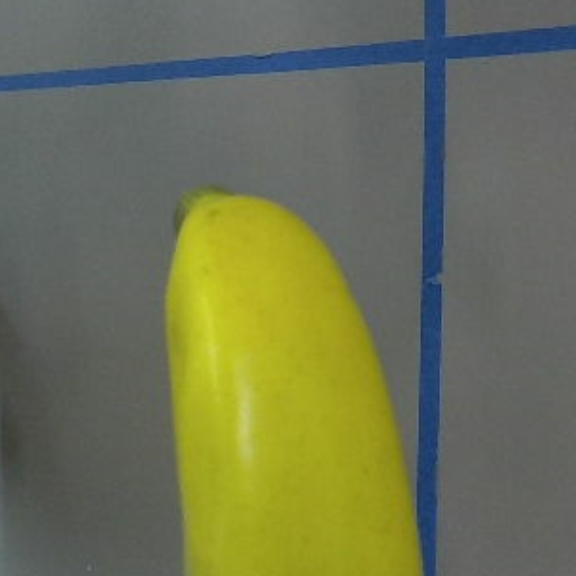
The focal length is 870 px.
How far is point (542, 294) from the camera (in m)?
0.370
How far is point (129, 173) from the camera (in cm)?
51.1
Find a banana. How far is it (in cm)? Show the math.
Location: (296, 493)
Endpoints: (174, 428), (391, 411)
Size in pixels = sqrt((391 - 174)^2 + (428 - 411)^2) = 218 px
Actual size ≈ 3.8 cm
Depth = focal length * actual size / size in pixels = 870 * 3.8 / 218 = 15.2 cm
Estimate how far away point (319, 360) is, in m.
0.147
